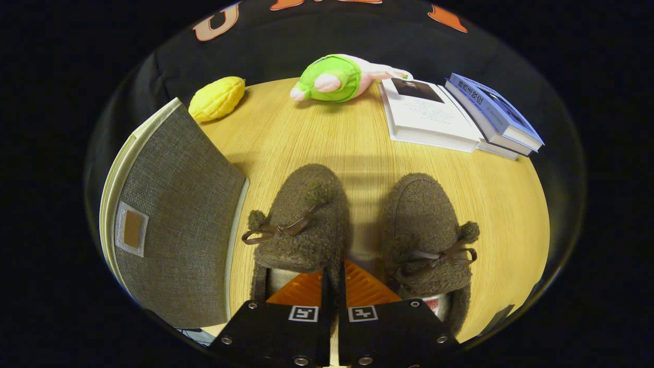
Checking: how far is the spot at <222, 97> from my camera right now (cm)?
31.4 centimetres
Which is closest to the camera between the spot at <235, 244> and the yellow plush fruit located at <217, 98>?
The spot at <235, 244>
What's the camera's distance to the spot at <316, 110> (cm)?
32.6 centimetres
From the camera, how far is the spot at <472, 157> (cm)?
22.5 centimetres
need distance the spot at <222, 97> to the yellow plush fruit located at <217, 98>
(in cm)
1.4 centimetres
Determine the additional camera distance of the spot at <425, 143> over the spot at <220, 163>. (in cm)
6.6 centimetres
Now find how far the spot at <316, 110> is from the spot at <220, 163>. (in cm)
23.3 centimetres
